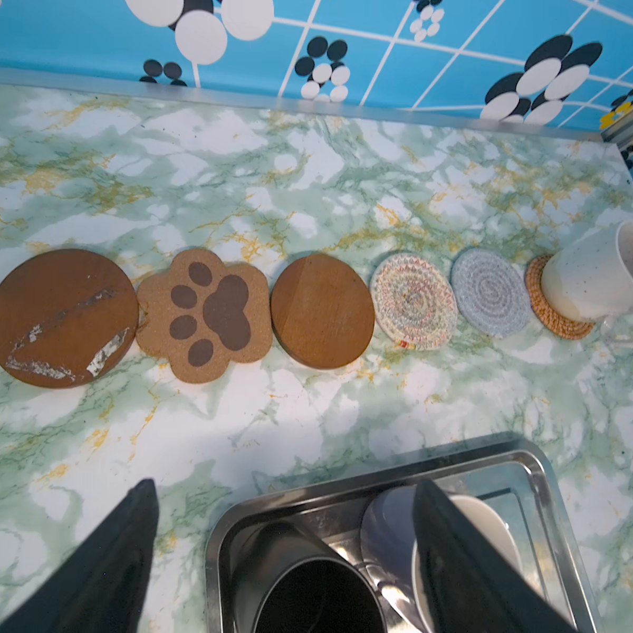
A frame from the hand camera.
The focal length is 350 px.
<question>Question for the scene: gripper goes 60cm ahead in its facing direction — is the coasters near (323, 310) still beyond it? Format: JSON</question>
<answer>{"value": false}</answer>
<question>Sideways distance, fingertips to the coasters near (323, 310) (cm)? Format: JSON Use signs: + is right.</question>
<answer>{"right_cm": 4.5}</answer>
